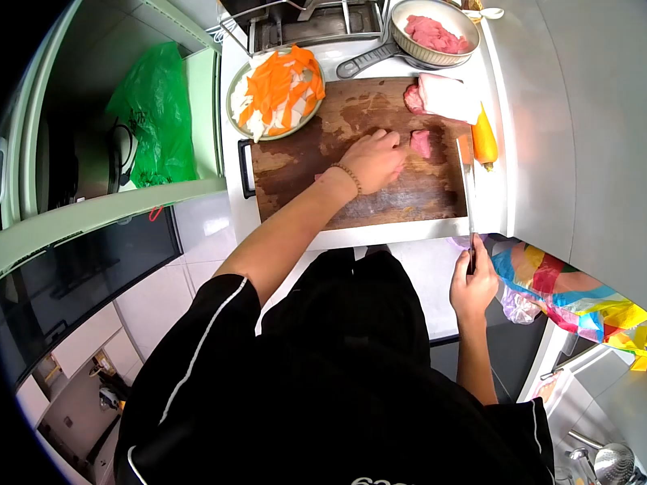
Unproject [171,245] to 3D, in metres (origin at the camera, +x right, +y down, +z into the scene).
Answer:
(-1.015, 0.022, 1.431)

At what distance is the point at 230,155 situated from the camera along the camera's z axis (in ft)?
1.598

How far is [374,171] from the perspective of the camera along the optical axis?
1.190 ft

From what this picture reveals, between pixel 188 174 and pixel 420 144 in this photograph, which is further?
pixel 188 174

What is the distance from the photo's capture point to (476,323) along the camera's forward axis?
0.340 meters

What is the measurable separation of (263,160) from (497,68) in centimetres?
53.4

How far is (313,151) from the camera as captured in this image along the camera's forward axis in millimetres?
452

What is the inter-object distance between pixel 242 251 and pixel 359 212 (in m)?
0.257

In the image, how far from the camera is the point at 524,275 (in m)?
0.377

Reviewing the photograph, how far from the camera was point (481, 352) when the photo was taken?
325 mm

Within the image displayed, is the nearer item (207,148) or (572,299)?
(572,299)

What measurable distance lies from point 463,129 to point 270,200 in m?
0.413

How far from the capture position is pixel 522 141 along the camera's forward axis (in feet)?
1.226

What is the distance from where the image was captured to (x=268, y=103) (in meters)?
0.387

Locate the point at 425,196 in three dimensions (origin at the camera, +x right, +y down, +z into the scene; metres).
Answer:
(0.197, -0.091, 0.452)

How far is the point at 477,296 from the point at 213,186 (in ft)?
1.967

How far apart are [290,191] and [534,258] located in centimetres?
51.7

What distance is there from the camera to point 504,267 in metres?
0.462

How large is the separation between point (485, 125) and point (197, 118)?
63.9cm

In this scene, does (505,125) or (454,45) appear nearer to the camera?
(454,45)

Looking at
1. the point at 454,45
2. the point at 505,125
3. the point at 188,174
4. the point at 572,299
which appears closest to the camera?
the point at 572,299

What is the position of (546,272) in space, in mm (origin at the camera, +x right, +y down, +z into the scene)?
(396, 56, 314)

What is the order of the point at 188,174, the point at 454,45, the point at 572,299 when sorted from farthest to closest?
the point at 188,174 → the point at 454,45 → the point at 572,299
